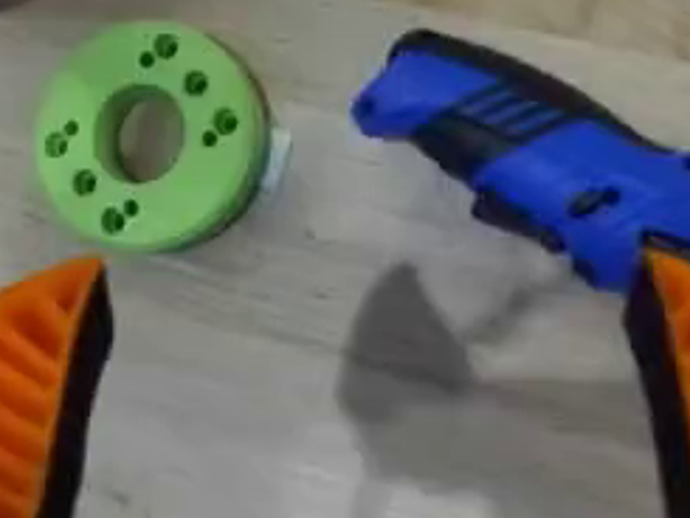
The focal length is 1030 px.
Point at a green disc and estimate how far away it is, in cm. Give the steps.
Pixel: (142, 63)
Edge pixels: (35, 137), (268, 137)
Span in the image = 268 - 35 = 233 px
Real span ≈ 9.2 cm
Depth = focal length * real span / span in the image = 1030 * 9.2 / 233 = 40.7 cm
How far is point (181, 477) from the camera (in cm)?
39.8
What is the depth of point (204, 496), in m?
0.396
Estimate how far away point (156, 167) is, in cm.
40.4
